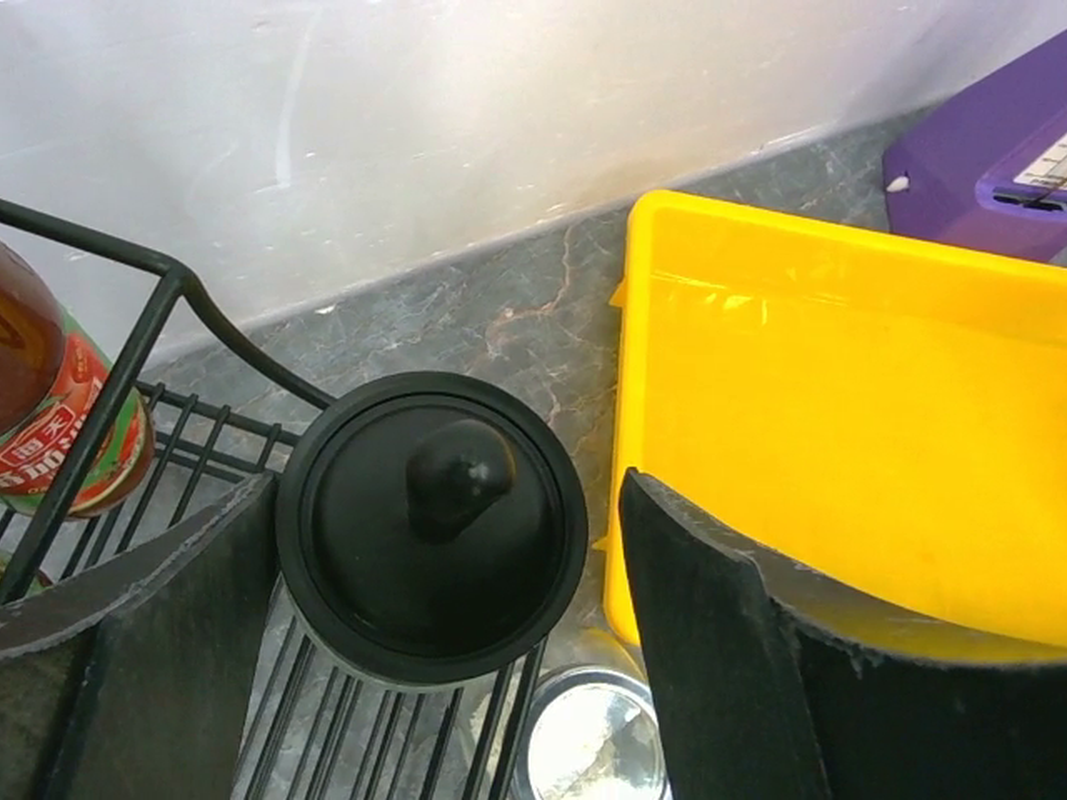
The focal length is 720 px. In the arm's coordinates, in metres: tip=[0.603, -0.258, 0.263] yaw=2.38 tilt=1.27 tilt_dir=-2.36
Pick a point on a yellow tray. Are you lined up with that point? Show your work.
Yellow tray: at (889, 387)
Where the gripper would land if lowered vertically: (450, 494)
Offset right in the picture ≈ 0.296 m
Offset up in the picture ≈ 0.139 m
Picture right, in the arm's axes = (cos(yaw), sin(yaw)) = (cos(2.38), sin(2.38)) = (-0.724, 0.690)
Picture up, in the arm's axes = (-sin(yaw), cos(yaw)) = (-0.690, -0.724)
Move = offset right × picture right + offset up × picture up = 0.296 × (-0.724, 0.690) + 0.139 × (-0.690, -0.724) = (-0.310, 0.104) m
Goal = tip + move = (0.603, -0.258) + (-0.310, 0.104) = (0.293, -0.154) m
Length of the move = √((-0.310)² + 0.104²) = 0.327 m
Lined up (within 0.02 m)? 0.327 ≥ 0.02, so no
